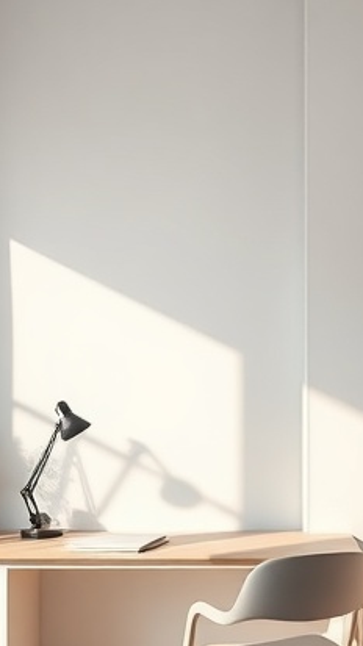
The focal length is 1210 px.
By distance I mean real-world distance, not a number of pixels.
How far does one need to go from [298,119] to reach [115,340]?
1.01 metres

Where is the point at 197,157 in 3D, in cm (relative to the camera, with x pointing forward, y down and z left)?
(433, -58, -6)

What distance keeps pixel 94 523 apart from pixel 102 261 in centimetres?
93

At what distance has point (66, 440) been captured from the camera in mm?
4061

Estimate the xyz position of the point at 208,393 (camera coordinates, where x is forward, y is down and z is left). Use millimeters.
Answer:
(4281, 250, -97)

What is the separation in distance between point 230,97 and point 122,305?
827 millimetres

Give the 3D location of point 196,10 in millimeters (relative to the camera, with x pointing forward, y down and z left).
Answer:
(4353, -1100, -54)

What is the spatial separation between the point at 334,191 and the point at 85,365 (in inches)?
41.7

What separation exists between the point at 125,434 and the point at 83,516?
0.33 metres

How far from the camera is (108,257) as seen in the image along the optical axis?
4.32m

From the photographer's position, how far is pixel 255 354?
4281 mm

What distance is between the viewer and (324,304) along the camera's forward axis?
4.13 metres

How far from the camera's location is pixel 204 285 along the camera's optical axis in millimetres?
4301

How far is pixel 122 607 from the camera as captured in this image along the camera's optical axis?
14.0 feet

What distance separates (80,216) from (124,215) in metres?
0.16

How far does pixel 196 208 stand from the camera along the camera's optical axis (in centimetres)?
431

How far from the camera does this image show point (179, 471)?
427cm

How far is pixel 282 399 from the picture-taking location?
4269mm
